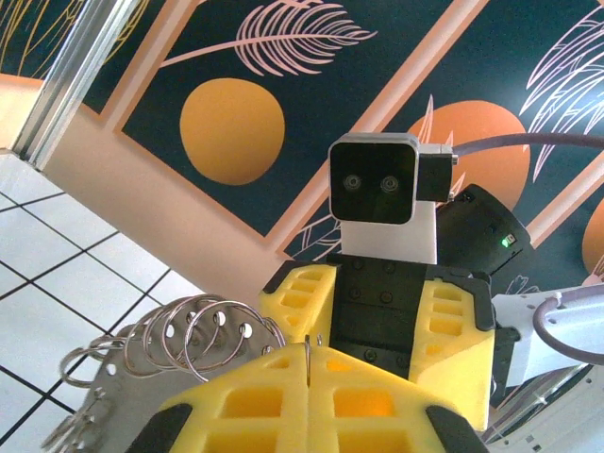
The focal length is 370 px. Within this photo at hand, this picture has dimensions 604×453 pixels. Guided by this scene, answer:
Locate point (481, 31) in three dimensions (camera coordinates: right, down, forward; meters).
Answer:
(0.280, -0.304, 0.570)

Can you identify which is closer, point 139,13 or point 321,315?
point 321,315

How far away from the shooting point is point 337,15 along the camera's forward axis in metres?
0.572

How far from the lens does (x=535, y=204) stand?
643 millimetres

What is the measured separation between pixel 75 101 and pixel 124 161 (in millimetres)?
120

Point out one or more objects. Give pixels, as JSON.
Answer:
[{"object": "thin wire keyring", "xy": [309, 348]}]

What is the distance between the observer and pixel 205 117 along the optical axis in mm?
625

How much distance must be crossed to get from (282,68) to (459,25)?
280 millimetres

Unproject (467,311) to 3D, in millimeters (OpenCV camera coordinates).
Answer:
(63, 31, 139)

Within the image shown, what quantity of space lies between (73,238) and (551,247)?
0.780 meters

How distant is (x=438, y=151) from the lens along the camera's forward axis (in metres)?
0.177

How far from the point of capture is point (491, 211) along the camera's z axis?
0.796 feet

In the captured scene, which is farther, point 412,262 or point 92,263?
point 92,263

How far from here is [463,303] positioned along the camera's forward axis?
145 millimetres

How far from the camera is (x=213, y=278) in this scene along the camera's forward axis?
0.704 meters

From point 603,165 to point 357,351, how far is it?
2.184 ft

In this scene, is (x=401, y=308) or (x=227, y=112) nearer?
(x=401, y=308)

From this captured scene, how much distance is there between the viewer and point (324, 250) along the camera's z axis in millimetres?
683
